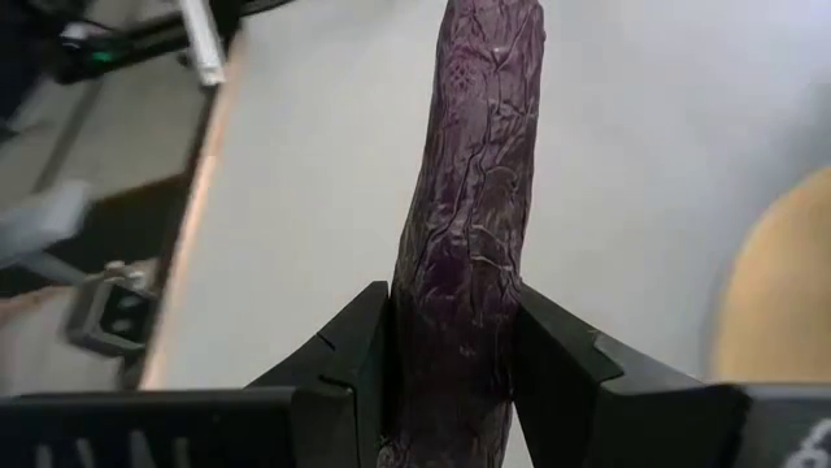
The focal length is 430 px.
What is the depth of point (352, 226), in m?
0.324
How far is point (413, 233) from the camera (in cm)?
8.6
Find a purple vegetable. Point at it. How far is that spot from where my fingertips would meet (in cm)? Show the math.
Where the fingertips would meet: pixel (454, 302), depth ~ 10.9 cm
Purple vegetable: pixel (469, 207), depth ~ 8.3 cm
Ahead = object depth - fingertip depth = 8.3 - 10.9 = -2.6 cm
Right of the fingertips ~ 0.0 cm
Down from the fingertips ~ -2.3 cm
Distance = sqrt(ahead**2 + right**2 + down**2) = sqrt((-2.6)**2 + 0.0**2 + (-2.3)**2) = 3.5 cm
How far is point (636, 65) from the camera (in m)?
0.340
